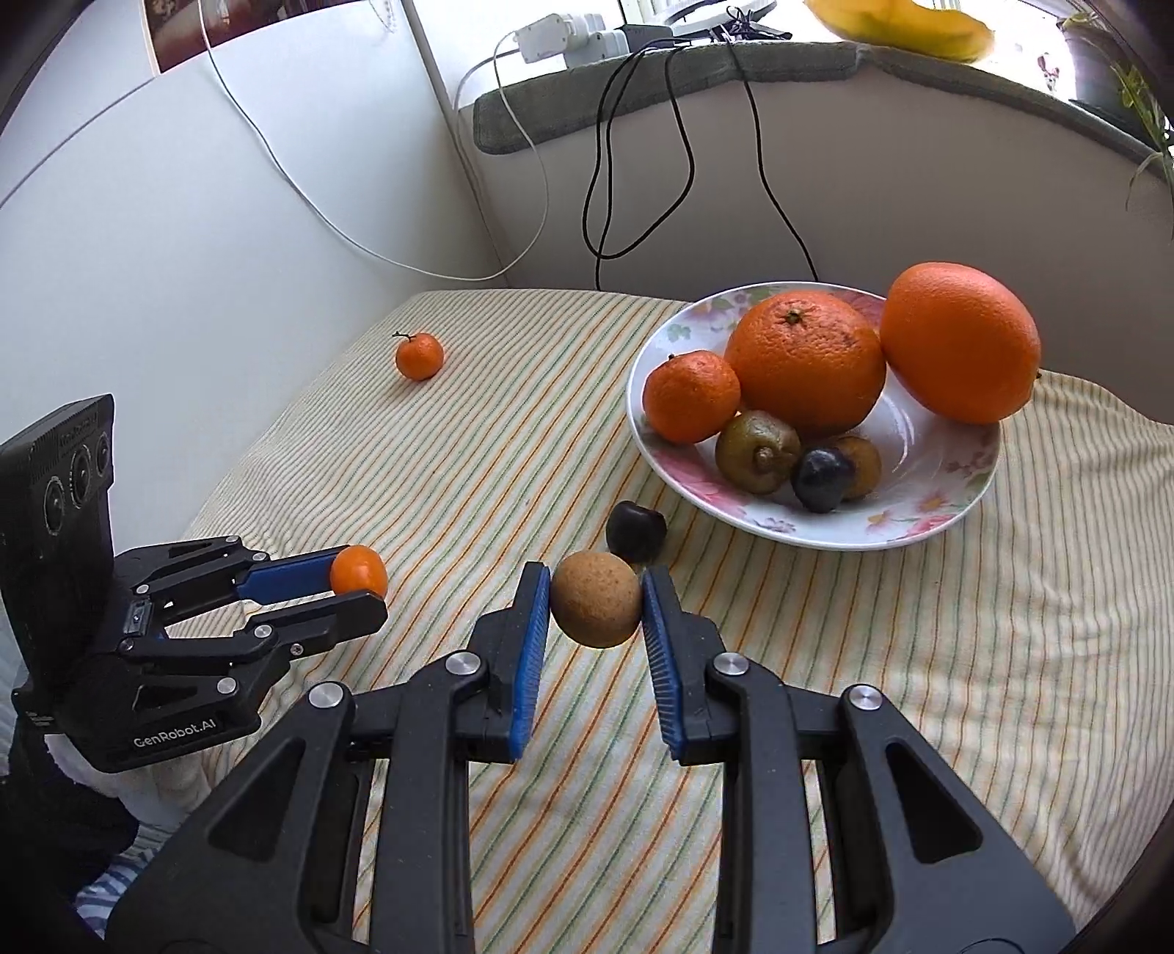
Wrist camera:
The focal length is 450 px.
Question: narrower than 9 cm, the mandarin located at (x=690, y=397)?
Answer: yes

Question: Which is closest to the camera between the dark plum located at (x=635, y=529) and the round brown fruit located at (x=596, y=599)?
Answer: The round brown fruit is the nearer one.

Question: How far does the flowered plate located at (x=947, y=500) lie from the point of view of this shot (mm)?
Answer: I'd estimate 129 mm.

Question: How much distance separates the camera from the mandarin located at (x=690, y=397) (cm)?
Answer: Maybe 16.3 cm.

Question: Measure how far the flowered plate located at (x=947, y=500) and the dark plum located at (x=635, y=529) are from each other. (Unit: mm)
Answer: About 125 mm, straight-line.

